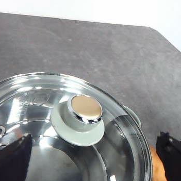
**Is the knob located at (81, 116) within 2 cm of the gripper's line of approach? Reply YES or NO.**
NO

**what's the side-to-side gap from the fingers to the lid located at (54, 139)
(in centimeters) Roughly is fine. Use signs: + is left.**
7

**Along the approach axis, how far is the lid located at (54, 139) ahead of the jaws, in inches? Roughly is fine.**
10

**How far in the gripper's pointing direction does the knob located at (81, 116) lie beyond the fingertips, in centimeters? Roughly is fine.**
12

